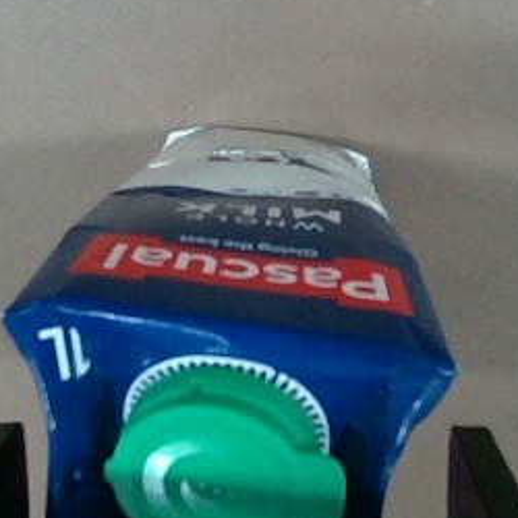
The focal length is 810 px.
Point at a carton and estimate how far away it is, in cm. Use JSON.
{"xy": [233, 355], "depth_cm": 11.2}
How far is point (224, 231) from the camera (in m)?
0.155
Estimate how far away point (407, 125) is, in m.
0.298
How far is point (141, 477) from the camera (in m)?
0.109
